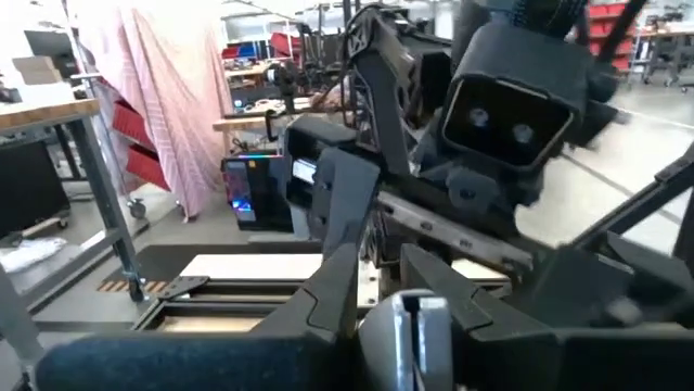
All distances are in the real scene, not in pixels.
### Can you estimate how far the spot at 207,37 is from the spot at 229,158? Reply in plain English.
I get 4.3 ft.

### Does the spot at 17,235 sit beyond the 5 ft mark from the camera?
Yep

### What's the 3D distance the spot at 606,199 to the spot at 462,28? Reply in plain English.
It comes to 9.8 ft.

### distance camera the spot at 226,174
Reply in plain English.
7.7 ft, roughly.

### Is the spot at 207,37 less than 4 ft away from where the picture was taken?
Nope

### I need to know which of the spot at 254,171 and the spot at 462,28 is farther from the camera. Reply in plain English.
That would be the spot at 254,171.

